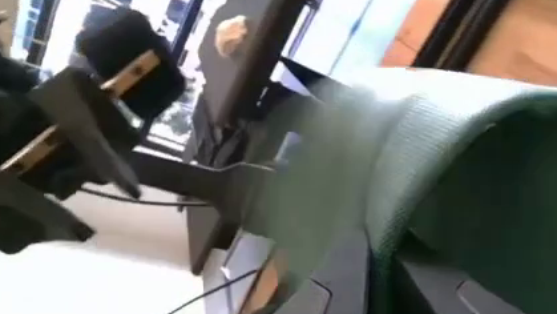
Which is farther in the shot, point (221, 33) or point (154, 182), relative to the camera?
point (221, 33)

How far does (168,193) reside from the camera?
1.965 feet

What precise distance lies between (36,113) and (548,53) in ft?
1.31

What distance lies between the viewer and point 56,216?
8.22 inches

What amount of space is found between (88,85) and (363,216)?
18.9cm

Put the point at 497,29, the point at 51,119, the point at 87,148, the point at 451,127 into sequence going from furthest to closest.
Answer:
the point at 497,29 > the point at 51,119 > the point at 87,148 > the point at 451,127

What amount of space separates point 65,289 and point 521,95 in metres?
3.40

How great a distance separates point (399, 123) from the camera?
4.07 inches

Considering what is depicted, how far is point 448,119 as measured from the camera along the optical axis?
0.286ft

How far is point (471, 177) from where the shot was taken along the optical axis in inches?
5.18

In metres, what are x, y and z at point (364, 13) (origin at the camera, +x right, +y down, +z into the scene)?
(0.588, -0.962, 2.881)

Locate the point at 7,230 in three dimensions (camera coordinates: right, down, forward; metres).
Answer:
(-0.130, 0.036, 0.228)

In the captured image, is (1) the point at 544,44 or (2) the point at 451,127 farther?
(1) the point at 544,44

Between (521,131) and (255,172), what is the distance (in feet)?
1.29

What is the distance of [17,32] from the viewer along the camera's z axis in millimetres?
2843

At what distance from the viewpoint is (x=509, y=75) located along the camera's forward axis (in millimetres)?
403

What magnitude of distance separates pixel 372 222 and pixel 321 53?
338.8cm

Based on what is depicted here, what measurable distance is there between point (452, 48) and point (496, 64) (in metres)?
0.06

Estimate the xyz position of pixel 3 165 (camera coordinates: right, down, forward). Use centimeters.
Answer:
(-13.8, 0.5, 23.9)

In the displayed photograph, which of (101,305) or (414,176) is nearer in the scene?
(414,176)

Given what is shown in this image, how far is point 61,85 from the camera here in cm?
23.4

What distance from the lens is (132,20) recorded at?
0.26 metres

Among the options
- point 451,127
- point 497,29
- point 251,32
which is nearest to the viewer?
point 451,127
